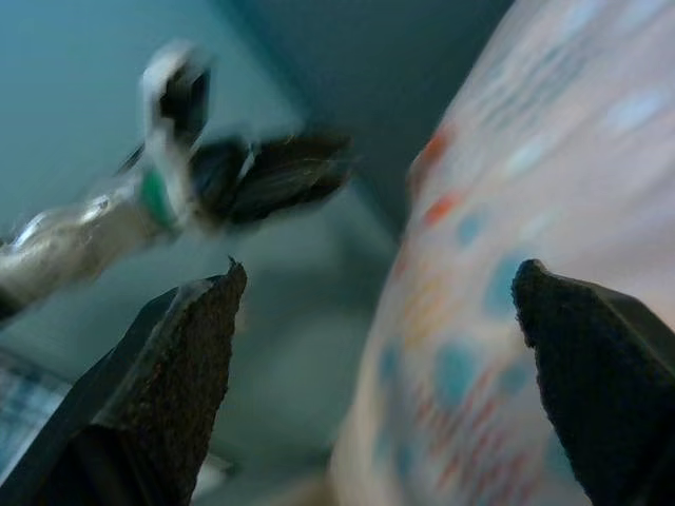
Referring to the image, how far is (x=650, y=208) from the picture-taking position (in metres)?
0.13

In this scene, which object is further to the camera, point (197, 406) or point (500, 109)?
point (500, 109)

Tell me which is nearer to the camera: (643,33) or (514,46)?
(643,33)

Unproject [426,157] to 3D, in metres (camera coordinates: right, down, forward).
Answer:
(0.059, -0.060, 0.285)

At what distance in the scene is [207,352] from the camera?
0.08 metres

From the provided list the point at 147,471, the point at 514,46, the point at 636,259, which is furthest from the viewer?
the point at 514,46

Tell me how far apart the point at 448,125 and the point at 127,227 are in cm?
22.3

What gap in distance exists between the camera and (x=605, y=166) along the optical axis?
0.15 metres

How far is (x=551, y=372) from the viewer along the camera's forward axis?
90 millimetres

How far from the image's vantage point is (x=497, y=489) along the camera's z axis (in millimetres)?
140

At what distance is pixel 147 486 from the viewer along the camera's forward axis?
0.06 metres

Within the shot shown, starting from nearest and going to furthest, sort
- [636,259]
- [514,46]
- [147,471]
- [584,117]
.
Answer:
[147,471] < [636,259] < [584,117] < [514,46]

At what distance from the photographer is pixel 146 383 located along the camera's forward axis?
0.06m

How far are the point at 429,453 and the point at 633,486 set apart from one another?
120 millimetres

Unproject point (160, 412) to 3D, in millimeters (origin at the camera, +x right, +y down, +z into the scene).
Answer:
(-27, 25, 64)

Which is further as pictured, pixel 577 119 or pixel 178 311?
pixel 577 119

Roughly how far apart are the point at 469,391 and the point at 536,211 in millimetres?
76

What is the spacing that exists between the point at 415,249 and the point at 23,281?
0.800 ft

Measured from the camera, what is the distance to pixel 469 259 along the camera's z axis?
196mm

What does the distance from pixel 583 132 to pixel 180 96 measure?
0.21 meters

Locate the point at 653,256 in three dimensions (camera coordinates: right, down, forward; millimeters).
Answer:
(90, 2, 121)

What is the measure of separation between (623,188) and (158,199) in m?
0.25

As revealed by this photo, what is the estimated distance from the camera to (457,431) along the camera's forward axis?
0.16 metres
